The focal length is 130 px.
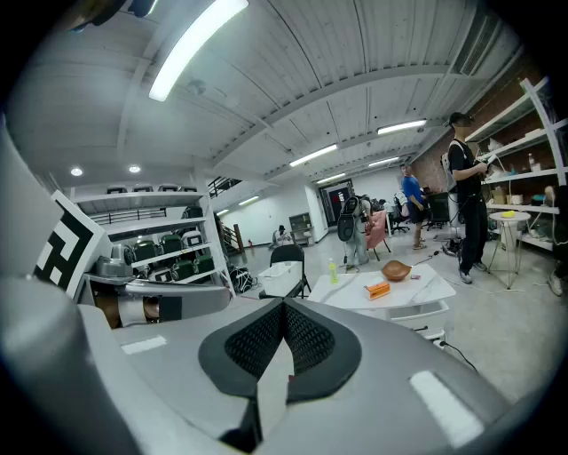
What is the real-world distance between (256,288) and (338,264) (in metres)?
1.655

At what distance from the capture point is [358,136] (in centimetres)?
286.7

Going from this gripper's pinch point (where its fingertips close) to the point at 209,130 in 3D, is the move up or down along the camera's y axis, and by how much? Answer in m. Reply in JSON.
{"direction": "up", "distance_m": 1.808}

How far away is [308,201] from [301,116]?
3.141m

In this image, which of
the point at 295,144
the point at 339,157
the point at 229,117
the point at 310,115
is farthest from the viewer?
the point at 339,157

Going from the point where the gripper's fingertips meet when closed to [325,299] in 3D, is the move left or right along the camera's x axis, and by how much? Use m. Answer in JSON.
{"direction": "right", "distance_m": 0.299}

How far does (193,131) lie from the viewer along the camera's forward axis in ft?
5.558

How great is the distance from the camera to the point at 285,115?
1.703 metres

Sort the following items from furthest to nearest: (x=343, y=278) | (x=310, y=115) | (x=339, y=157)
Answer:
(x=339, y=157) > (x=310, y=115) > (x=343, y=278)

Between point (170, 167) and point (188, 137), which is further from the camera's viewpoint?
point (170, 167)

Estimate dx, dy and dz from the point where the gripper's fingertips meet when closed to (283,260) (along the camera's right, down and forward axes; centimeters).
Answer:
(0.0, 27.5, 137.5)

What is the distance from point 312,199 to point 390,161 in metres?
3.693

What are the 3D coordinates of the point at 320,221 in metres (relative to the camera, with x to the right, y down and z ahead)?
(1.618, -0.433, 5.794)

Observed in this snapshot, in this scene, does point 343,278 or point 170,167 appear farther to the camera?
point 170,167

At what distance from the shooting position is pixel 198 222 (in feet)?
6.633

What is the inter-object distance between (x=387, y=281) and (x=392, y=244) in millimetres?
2471

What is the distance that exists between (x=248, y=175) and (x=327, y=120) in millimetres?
2577

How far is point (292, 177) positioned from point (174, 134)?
4.211 meters

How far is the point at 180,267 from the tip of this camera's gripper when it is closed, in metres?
2.062

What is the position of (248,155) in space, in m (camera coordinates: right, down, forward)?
(-0.862, -1.873, 2.971)

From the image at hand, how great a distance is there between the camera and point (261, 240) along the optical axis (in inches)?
231.33

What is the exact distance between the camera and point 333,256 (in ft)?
10.212

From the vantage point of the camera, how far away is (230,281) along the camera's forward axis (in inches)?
83.74

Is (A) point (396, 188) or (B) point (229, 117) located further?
(A) point (396, 188)

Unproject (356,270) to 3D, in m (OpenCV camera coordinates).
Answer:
(1.201, 0.650, 2.034)

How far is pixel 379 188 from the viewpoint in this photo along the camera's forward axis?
4.977m

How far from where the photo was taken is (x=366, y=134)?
2750 mm
